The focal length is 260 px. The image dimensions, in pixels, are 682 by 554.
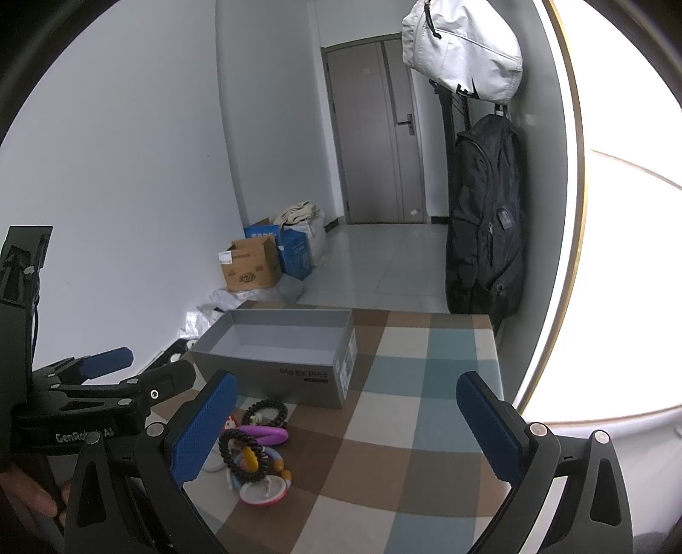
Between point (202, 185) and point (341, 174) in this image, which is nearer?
point (202, 185)

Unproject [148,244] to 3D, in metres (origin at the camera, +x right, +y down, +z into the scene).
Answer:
(-0.856, -0.220, 0.872)

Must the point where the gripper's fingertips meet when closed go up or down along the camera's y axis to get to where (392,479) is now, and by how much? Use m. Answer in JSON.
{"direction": "down", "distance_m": 0.116}

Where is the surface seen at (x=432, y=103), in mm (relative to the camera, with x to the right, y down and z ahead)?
(760, -1750, 1825)

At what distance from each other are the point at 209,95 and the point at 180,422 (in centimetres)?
158.8

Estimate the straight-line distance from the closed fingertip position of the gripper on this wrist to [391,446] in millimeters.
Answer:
133

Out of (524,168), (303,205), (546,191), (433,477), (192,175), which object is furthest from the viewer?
(303,205)

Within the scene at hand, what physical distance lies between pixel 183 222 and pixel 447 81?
1.186 metres

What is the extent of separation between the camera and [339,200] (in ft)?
8.593

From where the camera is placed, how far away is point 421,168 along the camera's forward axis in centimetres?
220.4

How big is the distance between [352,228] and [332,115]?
120.4cm

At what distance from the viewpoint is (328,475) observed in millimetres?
188

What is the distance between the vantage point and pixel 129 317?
80.5 cm

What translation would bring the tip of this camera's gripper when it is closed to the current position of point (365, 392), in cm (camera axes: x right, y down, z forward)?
(1.8, 6.9, 14.4)

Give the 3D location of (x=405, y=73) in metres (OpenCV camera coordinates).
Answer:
(0.527, -2.062, 1.740)

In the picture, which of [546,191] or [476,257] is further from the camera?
[476,257]

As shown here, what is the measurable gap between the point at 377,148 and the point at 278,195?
1.160 metres

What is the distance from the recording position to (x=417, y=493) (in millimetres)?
162

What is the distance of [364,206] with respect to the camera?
102.25 inches

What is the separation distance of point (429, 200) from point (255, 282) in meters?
1.856

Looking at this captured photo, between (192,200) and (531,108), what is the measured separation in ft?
4.364

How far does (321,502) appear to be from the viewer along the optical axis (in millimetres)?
165

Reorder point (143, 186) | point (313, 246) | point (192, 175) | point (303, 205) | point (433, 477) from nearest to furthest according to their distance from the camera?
1. point (433, 477)
2. point (143, 186)
3. point (192, 175)
4. point (303, 205)
5. point (313, 246)

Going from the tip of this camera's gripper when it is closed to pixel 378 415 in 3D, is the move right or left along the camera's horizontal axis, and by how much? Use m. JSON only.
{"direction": "right", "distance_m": 0.029}

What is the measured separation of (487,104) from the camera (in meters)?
0.636

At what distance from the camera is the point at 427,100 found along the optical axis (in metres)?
1.824

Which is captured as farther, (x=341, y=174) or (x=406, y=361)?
(x=341, y=174)
